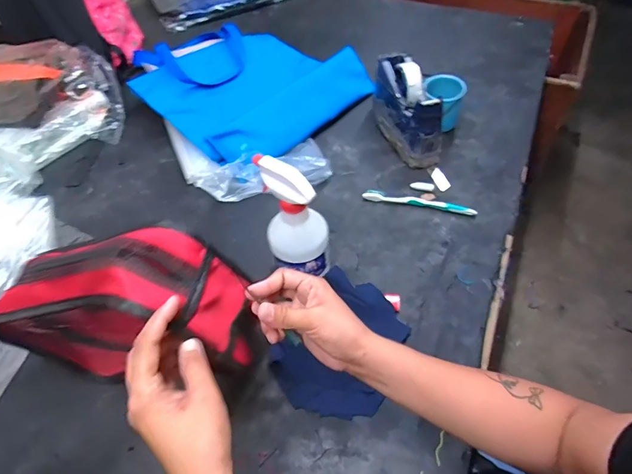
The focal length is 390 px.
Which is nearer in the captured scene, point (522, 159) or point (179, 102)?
point (522, 159)

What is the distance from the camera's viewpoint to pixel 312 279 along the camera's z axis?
38.7cm

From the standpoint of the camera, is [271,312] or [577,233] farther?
[577,233]

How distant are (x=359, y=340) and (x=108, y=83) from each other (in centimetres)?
77.9

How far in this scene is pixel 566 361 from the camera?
1.254 metres

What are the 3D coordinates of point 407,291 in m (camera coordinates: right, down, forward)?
(0.127, 0.075, 0.533)

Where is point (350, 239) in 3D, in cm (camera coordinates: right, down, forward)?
(5.4, 0.3, 59.7)

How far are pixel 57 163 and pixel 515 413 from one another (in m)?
0.824

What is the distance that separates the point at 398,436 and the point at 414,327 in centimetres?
13.2

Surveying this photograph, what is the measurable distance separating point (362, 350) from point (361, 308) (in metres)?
0.168

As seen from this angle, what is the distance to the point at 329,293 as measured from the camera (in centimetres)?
38.2

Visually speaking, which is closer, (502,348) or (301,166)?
(301,166)

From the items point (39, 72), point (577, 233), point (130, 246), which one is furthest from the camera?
point (577, 233)

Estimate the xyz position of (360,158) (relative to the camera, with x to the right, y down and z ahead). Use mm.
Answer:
(83, -146, 722)

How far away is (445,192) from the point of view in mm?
658

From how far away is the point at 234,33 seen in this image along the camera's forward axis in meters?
0.893

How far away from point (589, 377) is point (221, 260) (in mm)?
1351

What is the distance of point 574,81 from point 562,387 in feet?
3.115

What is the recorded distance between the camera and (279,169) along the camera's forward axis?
17.30 inches

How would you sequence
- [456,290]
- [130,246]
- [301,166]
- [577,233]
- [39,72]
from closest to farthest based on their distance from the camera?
[130,246] < [456,290] < [301,166] < [39,72] < [577,233]

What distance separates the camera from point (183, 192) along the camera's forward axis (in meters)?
0.693

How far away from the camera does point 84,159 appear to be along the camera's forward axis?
29.60 inches

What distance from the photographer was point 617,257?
1459 millimetres
